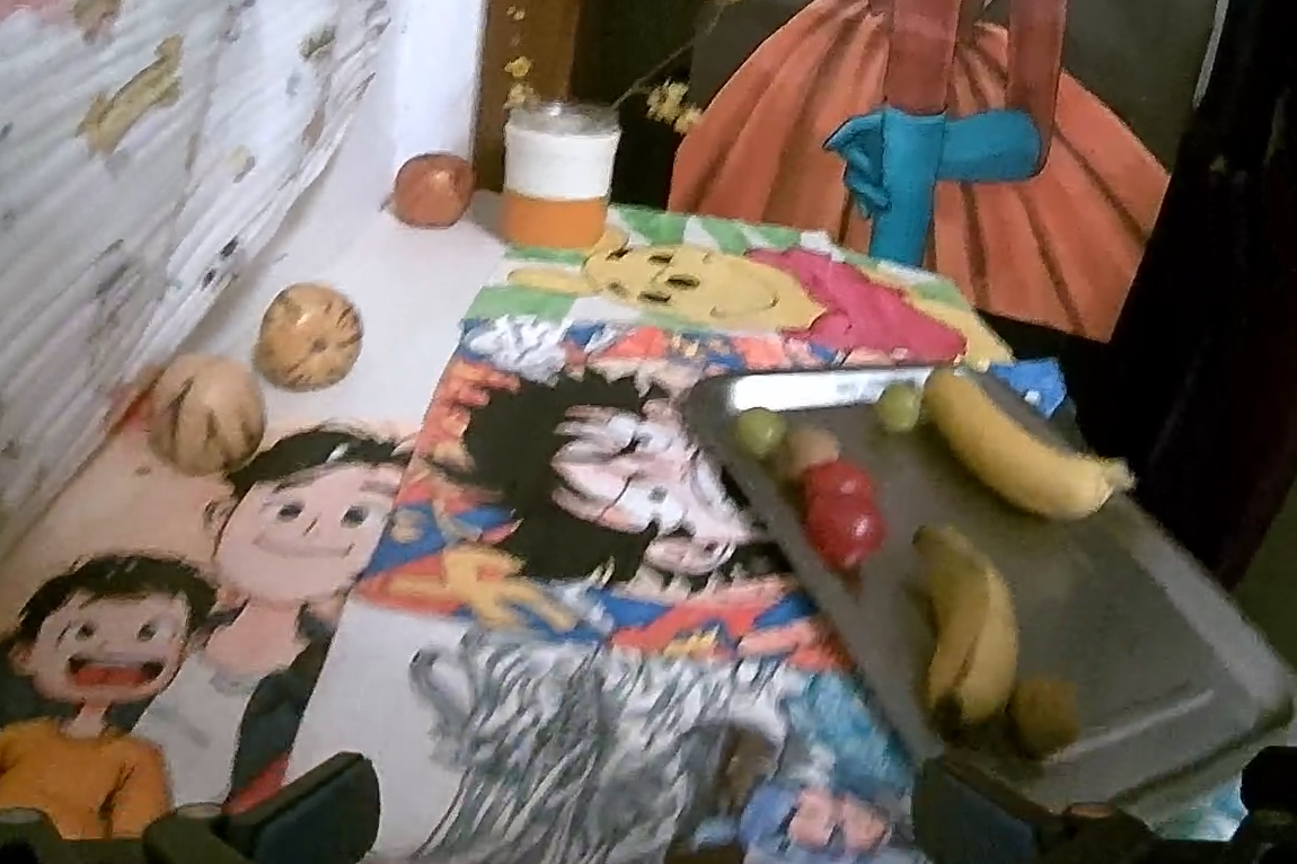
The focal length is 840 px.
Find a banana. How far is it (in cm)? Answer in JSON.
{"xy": [1053, 482], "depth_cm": 35.9}
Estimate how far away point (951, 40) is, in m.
0.734
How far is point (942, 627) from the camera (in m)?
0.285
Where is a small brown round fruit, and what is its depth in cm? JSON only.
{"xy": [308, 344], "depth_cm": 37.0}
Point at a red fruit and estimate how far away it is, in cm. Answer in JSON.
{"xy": [847, 532], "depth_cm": 32.4}
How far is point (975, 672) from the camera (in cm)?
26.0
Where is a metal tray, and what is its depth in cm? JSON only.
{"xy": [1179, 685], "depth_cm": 29.8}
